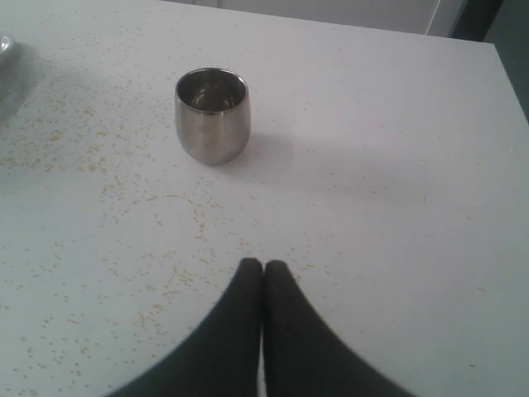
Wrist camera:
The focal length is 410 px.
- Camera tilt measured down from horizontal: 52 degrees
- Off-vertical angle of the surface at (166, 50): 90 degrees
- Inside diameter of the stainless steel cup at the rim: 6.3 centimeters
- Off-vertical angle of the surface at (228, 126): 0 degrees
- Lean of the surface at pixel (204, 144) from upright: 2 degrees
